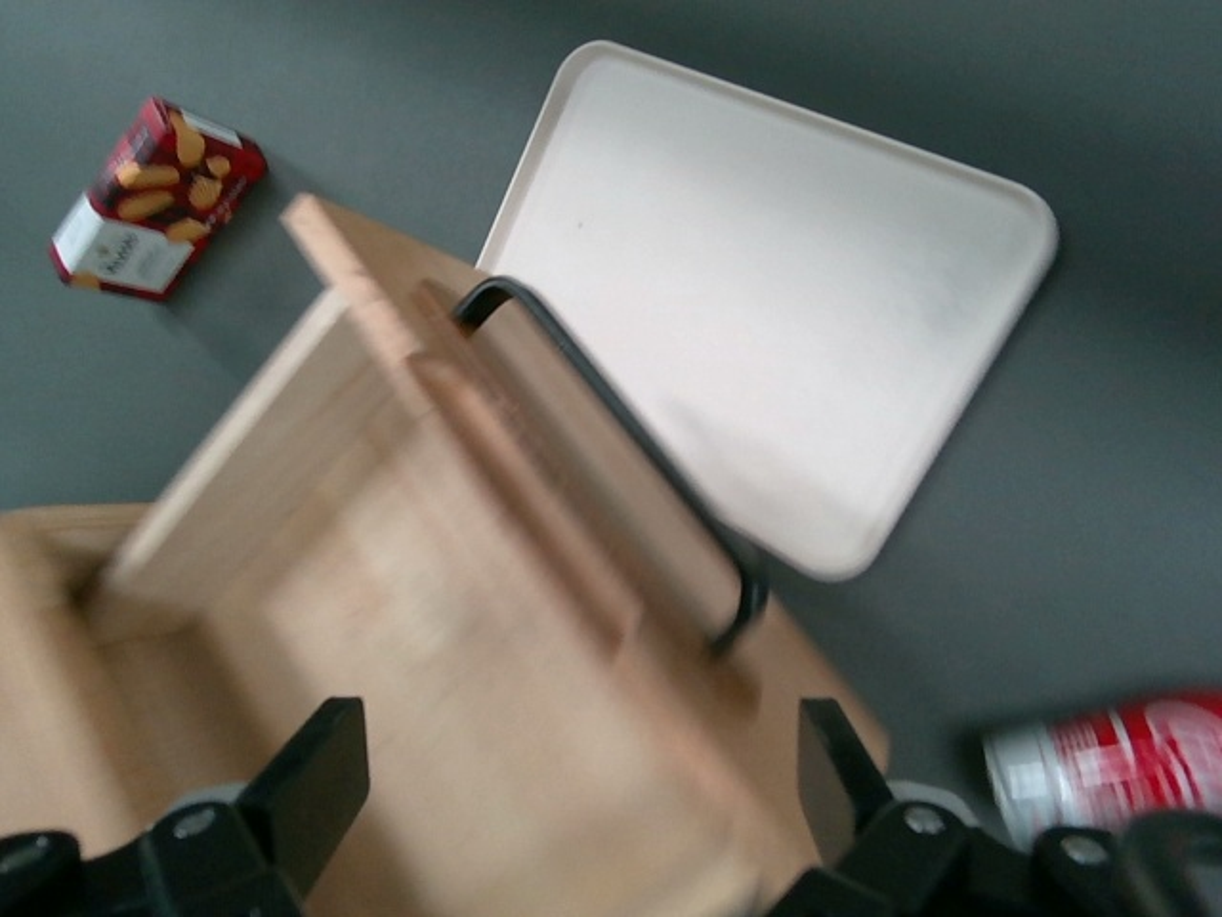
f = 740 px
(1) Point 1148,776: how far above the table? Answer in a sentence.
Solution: Its height is 4.5 centimetres.
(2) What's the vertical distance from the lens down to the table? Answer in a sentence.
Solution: It's 50.6 centimetres up.
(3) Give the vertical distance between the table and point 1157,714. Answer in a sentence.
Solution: Its height is 2.7 centimetres.
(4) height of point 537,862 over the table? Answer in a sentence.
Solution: It's 22.4 centimetres up.
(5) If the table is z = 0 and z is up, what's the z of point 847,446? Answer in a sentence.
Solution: It's 0.0 centimetres up.
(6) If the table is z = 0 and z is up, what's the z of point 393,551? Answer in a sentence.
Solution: It's 21.7 centimetres up.
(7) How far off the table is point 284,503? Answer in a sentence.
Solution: It's 22.9 centimetres up.
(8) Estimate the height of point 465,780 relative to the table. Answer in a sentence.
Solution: Its height is 22.0 centimetres.
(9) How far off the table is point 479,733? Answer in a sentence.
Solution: Its height is 21.8 centimetres.
